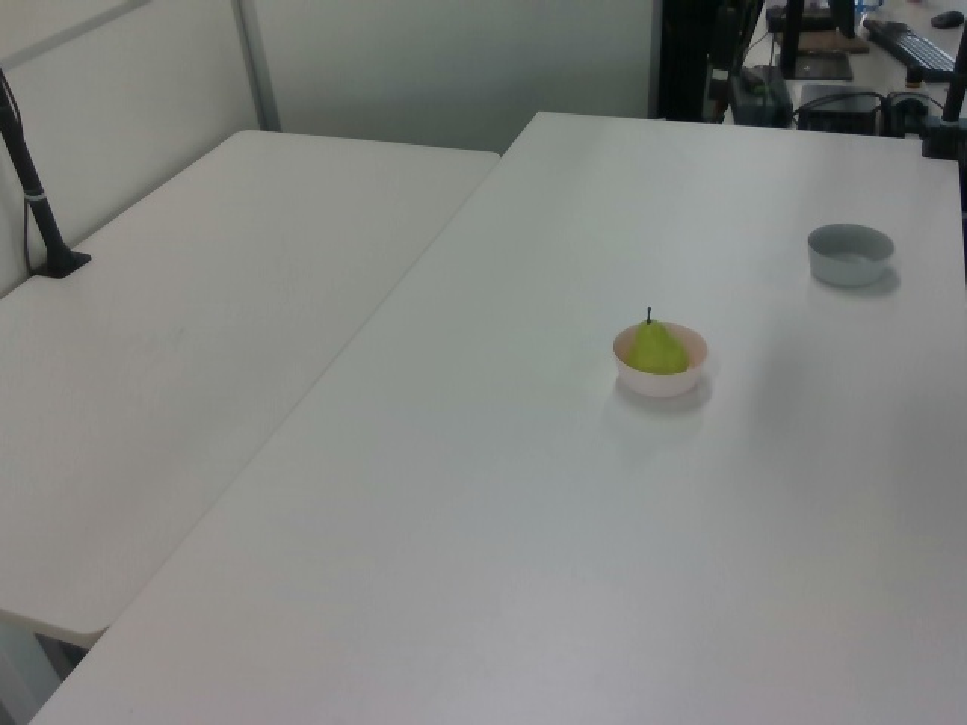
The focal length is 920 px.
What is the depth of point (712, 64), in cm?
99.8
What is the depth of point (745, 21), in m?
1.008
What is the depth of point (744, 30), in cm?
100.7
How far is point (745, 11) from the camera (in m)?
0.996
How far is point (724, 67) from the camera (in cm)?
99.8
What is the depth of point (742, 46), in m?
1.008
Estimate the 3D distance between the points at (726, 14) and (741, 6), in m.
0.030
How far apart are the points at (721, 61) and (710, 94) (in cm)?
4.8
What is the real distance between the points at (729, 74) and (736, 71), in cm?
9.7
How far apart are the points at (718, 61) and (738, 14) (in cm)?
5.0
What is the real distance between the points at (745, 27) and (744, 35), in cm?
0.9
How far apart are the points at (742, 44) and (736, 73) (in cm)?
10.5
